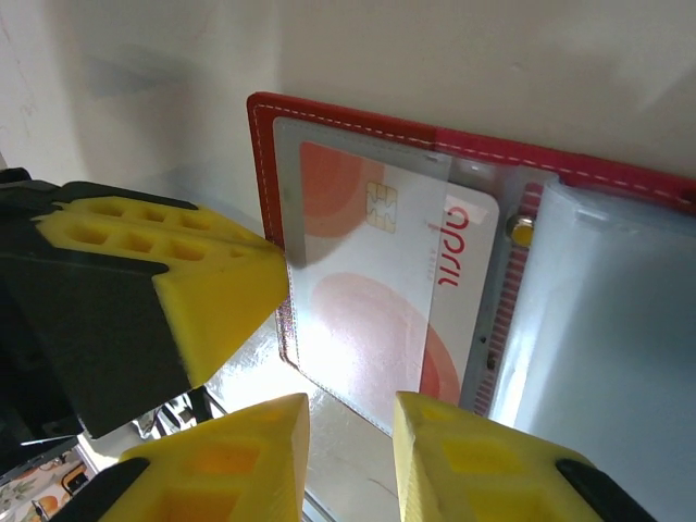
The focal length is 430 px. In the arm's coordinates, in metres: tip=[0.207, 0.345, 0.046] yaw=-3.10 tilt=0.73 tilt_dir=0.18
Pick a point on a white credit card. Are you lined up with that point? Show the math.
White credit card: pixel (381, 283)
Going straight down, the gripper lands at: (418, 352)
Offset right in the image ≈ -0.013 m
Offset up in the image ≈ 0.016 m
Image right, in the arm's axes = (cos(yaw), sin(yaw)) = (cos(-3.10), sin(-3.10)) = (-0.999, -0.042)
Image up, in the arm's axes = (-sin(yaw), cos(yaw)) = (0.042, -0.999)
Move = offset right * image right + offset up * image up = -0.013 * (-0.999, -0.042) + 0.016 * (0.042, -0.999) = (0.014, -0.015) m
New position = tip + move = (0.207, 0.345) + (0.014, -0.015) = (0.221, 0.330) m
Length of the move = sqrt(0.014^2 + (-0.015)^2) = 0.021 m
Lined up (within 0.02 m)? 0.021 >= 0.02, so no
